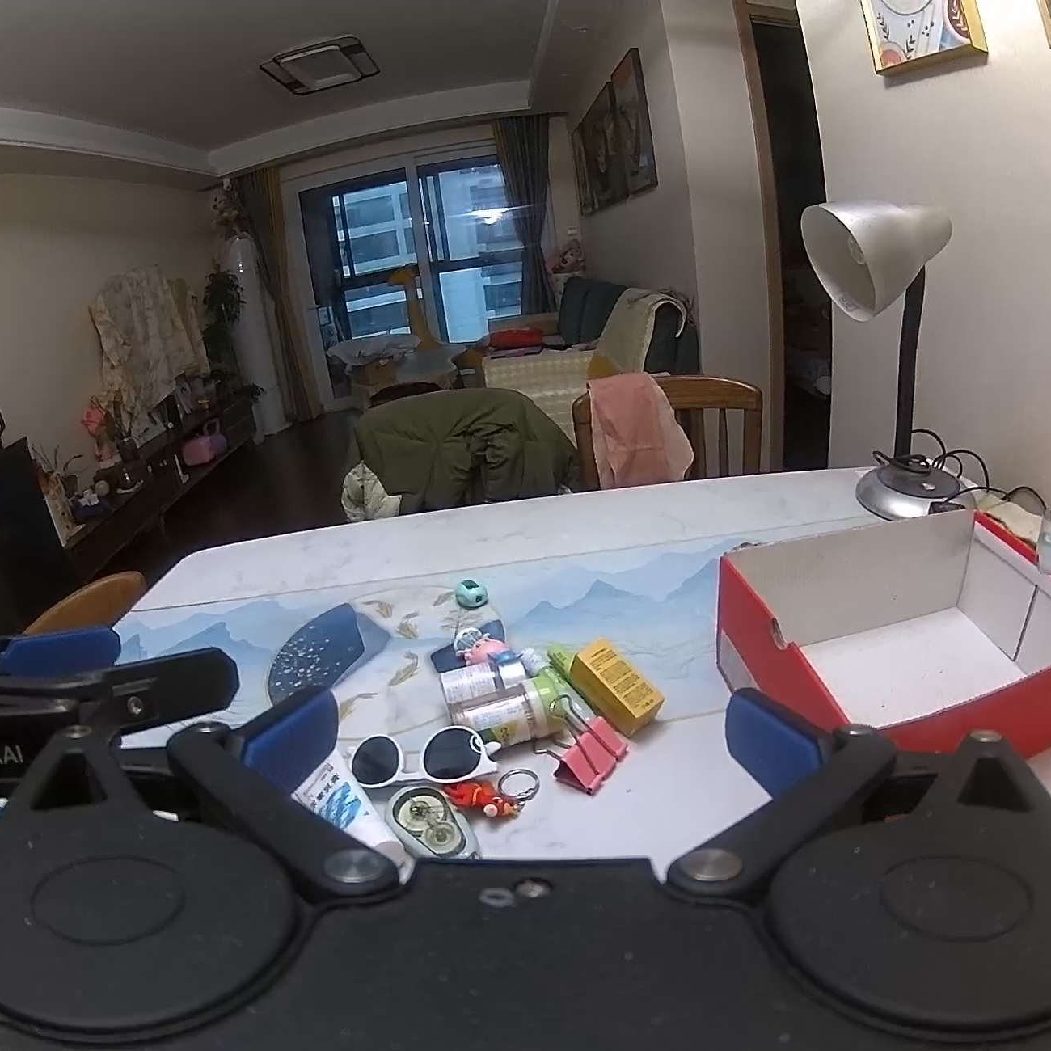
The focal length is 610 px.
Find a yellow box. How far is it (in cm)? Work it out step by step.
Location: (617, 685)
Opposite edges: (578, 651), (647, 720)
Size in pixels = √((647 - 578)² + (720 - 651)²) = 98 px
Actual size ≈ 7.5 cm
Distance from the camera = focal length × actual size / size in pixels = 610 × 7.5 / 98 = 46.7 cm
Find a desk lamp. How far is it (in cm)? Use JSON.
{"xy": [909, 364], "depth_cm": 67.7}
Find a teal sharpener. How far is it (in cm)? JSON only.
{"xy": [471, 595], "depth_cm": 62.9}
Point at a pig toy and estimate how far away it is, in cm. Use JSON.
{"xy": [485, 649], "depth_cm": 52.0}
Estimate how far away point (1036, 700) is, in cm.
28.2
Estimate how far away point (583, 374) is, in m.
2.749
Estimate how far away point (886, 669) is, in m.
0.454
